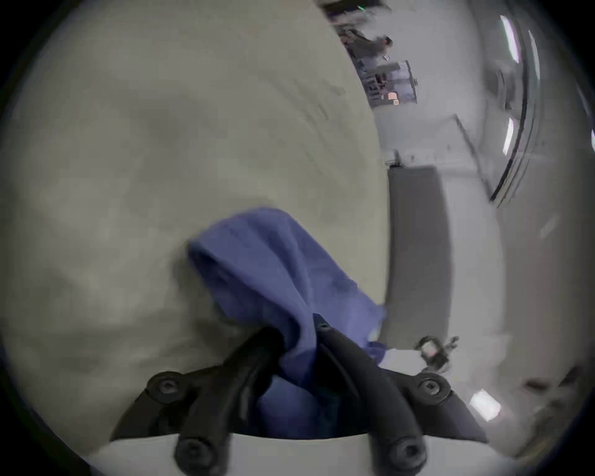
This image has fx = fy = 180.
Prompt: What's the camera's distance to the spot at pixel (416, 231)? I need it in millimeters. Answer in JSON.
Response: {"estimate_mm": 1114}

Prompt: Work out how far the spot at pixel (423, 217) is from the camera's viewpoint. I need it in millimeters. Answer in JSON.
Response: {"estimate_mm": 1115}

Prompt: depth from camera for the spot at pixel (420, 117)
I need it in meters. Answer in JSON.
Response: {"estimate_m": 4.844}

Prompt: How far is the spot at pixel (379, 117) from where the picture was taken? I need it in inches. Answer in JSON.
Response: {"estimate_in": 221.5}

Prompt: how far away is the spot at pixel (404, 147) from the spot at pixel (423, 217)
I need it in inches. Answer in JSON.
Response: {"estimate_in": 305.9}

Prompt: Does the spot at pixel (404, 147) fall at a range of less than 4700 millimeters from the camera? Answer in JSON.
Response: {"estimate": false}

